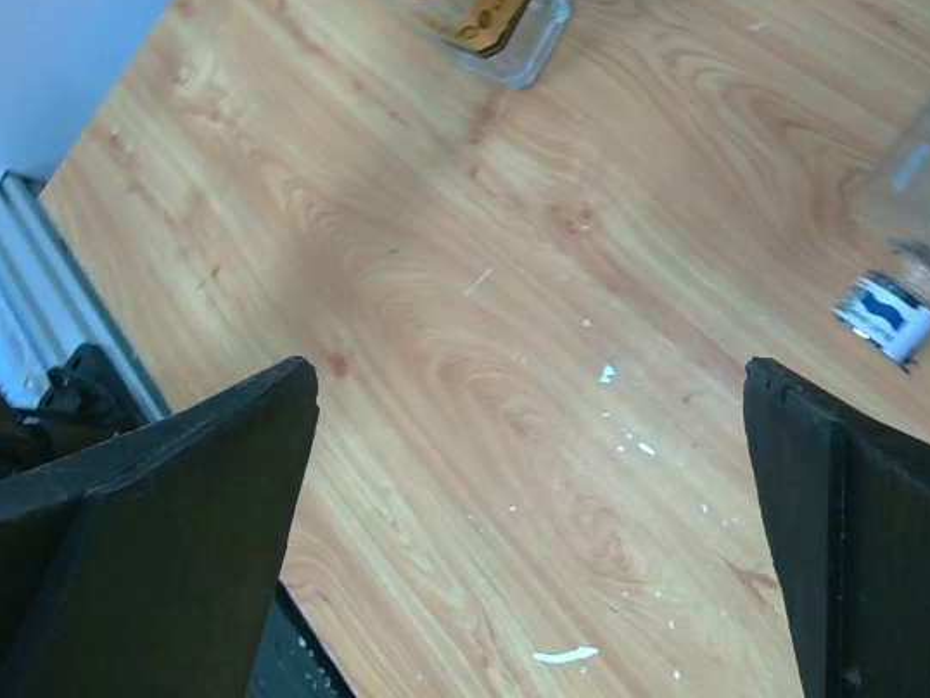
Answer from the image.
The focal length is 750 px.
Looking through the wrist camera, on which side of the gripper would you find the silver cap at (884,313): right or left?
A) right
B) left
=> A) right
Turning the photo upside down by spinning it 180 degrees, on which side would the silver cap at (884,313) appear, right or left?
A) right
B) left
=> B) left
